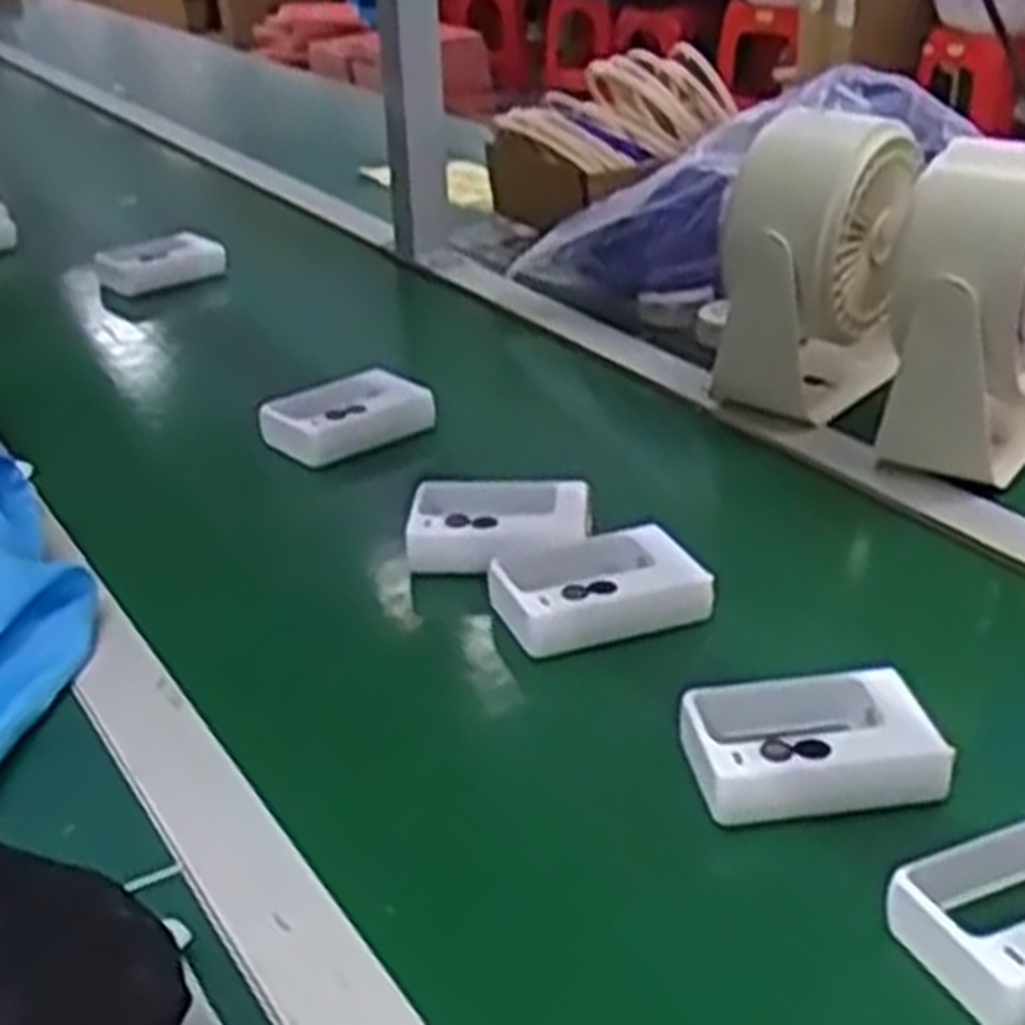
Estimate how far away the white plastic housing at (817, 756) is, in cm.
59.3
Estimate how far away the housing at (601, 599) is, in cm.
71.7
